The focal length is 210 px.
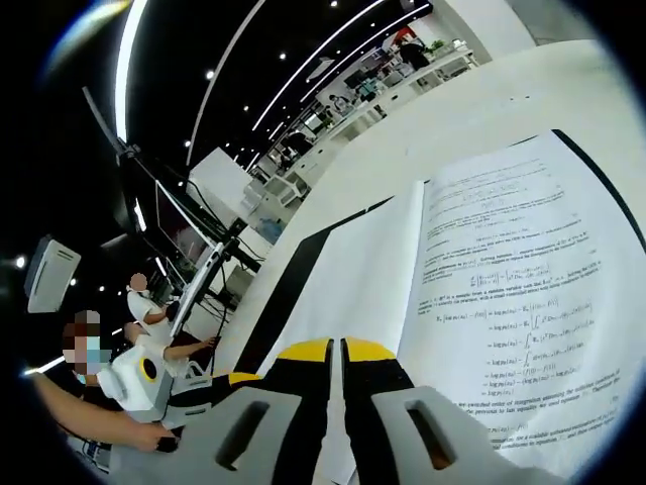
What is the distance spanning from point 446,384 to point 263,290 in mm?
410

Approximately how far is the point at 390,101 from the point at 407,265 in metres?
2.226

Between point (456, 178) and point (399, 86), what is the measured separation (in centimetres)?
235.5

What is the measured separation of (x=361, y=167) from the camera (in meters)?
0.511

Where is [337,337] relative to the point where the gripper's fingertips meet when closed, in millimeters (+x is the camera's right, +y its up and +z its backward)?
(1, -20, -55)

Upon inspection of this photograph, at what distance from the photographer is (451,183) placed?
0.625ft

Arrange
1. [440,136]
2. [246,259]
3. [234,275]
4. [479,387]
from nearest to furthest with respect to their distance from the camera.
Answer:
[479,387] < [440,136] < [246,259] < [234,275]

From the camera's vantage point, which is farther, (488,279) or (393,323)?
(393,323)

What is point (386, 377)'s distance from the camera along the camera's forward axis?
2.69 inches

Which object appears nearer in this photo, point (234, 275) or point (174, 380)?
point (174, 380)

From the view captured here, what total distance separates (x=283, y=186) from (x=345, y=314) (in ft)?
10.273

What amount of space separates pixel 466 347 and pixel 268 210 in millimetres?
3757

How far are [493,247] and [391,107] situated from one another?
224.3cm

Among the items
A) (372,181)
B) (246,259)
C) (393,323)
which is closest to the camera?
(393,323)

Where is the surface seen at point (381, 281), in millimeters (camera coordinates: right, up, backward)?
(44, -31, -186)

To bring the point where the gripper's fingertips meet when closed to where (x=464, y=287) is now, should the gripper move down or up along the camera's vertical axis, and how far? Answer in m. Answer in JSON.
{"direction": "up", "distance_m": 0.036}

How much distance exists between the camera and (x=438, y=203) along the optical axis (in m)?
0.189

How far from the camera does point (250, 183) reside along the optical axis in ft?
11.701

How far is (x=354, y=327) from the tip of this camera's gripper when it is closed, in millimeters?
50

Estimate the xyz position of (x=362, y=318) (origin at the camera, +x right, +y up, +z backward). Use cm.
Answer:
(2.6, -6.1, -17.2)

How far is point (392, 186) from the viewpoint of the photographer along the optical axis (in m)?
0.316

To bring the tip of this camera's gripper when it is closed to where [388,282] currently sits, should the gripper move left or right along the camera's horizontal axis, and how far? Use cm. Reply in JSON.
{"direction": "right", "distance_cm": 4.4}

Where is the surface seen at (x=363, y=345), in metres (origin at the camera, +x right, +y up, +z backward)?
(0.016, -0.049, -0.099)

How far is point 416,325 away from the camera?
128mm

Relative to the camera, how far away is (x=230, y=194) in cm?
392.4

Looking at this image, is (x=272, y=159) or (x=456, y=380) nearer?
(x=456, y=380)

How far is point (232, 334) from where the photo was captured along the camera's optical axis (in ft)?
1.337
